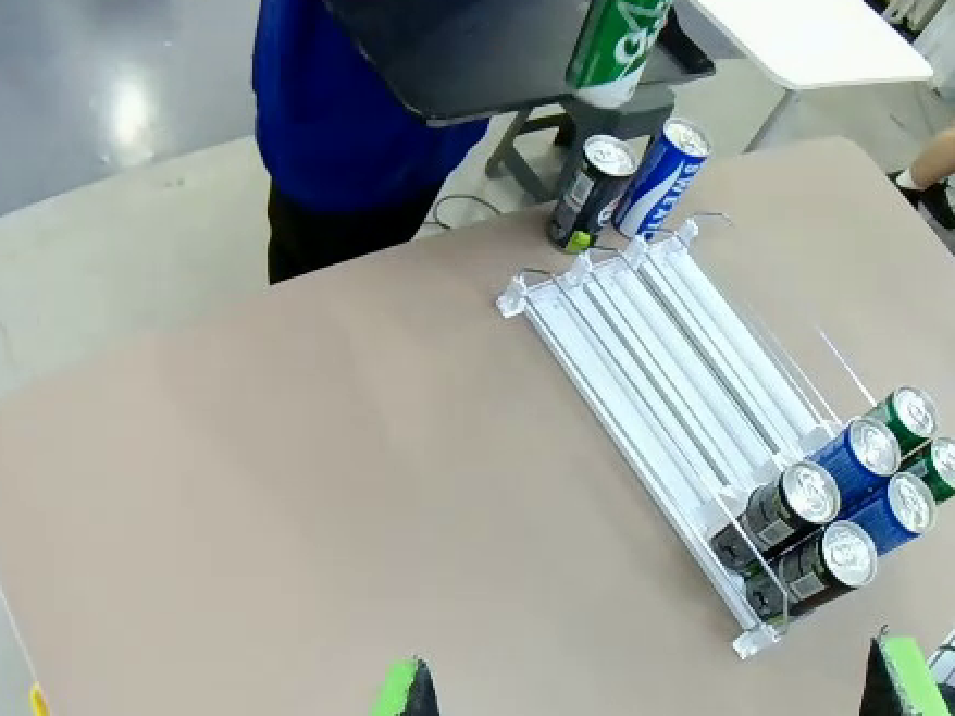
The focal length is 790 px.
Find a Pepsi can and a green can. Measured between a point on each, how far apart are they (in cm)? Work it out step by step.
Pepsi can: pixel (862, 458), depth: about 58.8 cm
Green can: pixel (945, 464), depth: about 62.2 cm
Offset in the image plane: about 8.9 cm
Depth offset = 62.2 - 58.8 = 3.4 cm
Distance = sqrt(offset in the image plane^2 + depth offset^2) = sqrt(8.9^2 + 3.4^2) = 9.5 cm
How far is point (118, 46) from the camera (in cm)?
173.7
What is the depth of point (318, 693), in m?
0.498
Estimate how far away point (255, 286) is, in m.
1.598
